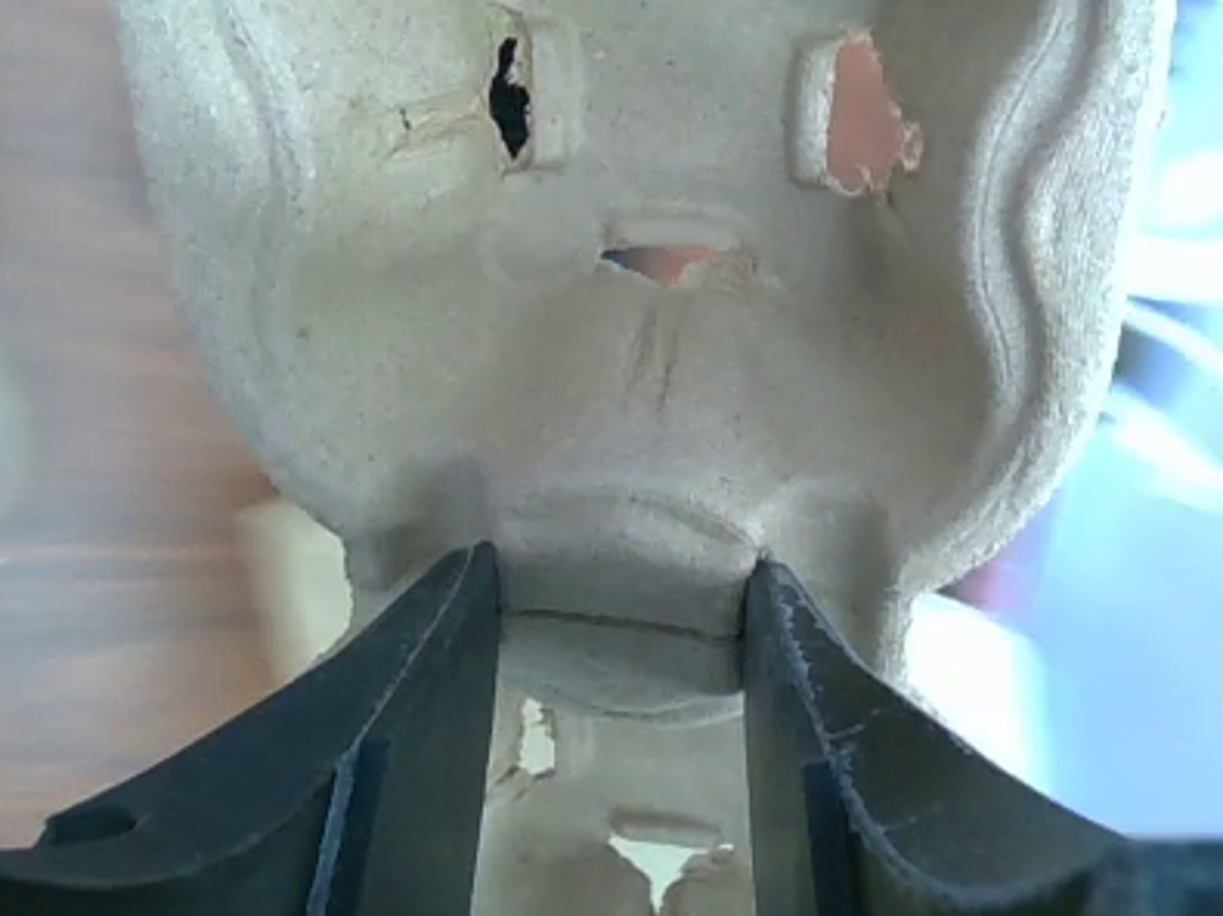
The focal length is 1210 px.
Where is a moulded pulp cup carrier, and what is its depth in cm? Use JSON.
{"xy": [636, 85], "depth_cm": 14.3}
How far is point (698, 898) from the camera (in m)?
0.152
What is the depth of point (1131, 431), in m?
0.866
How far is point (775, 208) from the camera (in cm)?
14.7
